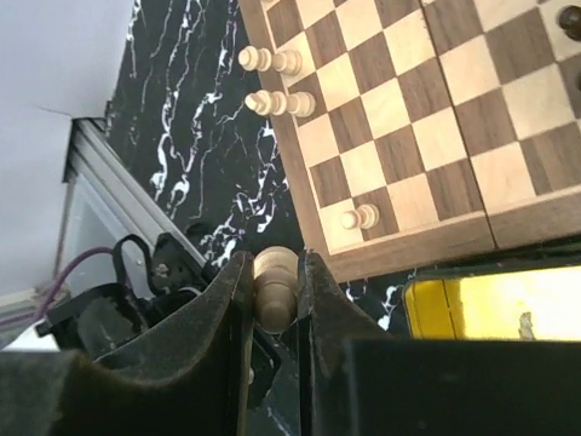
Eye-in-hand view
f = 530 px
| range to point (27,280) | 0.79 m |
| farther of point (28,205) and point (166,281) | Point (28,205) |
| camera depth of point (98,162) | 0.66 m |
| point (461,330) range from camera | 0.33 m |
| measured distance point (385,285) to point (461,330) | 0.06 m |
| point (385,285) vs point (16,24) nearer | Point (385,285) |
